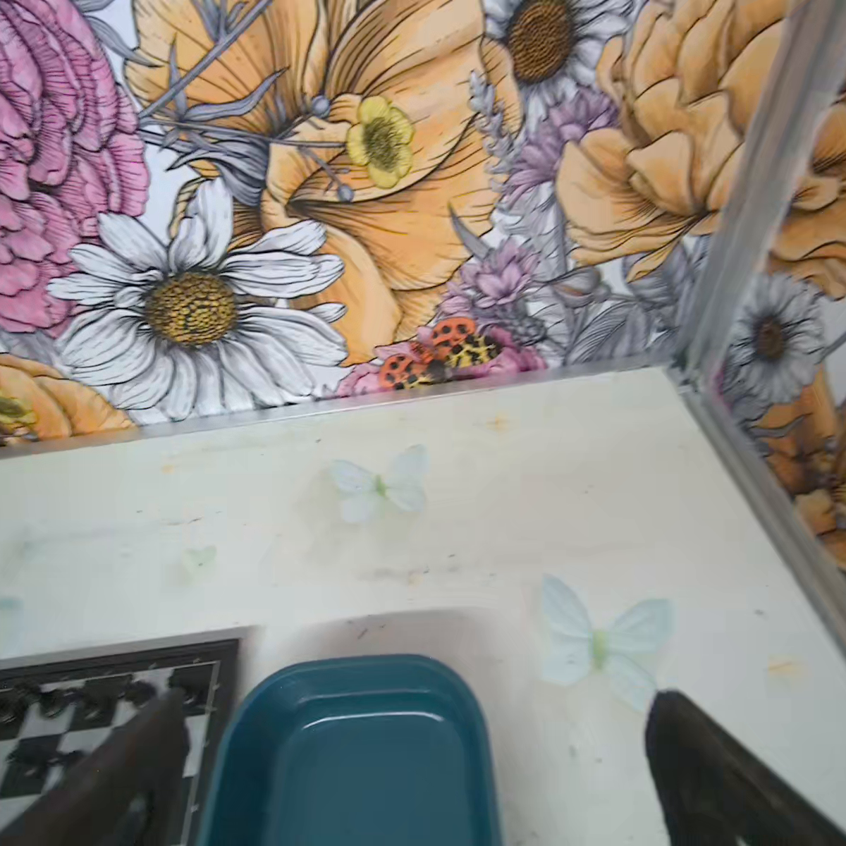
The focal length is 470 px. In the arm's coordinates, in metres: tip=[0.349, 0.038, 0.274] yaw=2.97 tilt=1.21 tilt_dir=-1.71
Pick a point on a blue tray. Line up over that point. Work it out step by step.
Blue tray: pixel (352, 753)
Where the gripper would land: below the image
Error right in the image ≈ -0.065 m
Error up in the image ≈ 0.052 m
Image right, in the arm's axes = (cos(yaw), sin(yaw)) = (cos(2.97), sin(2.97)) = (-0.985, 0.171)
Image up, in the arm's axes = (-sin(yaw), cos(yaw)) = (-0.171, -0.985)
Move = error right * image right + error up * image up = -0.065 * (-0.985, 0.171) + 0.052 * (-0.171, -0.985) = (0.055, -0.062) m
Target = tip + move = (0.349, 0.038) + (0.055, -0.062) = (0.404, -0.024) m
Distance to move = sqrt(0.055^2 + (-0.062)^2) = 0.083 m
Lined up already (within 0.02 m)? 0.083 >= 0.02, so no
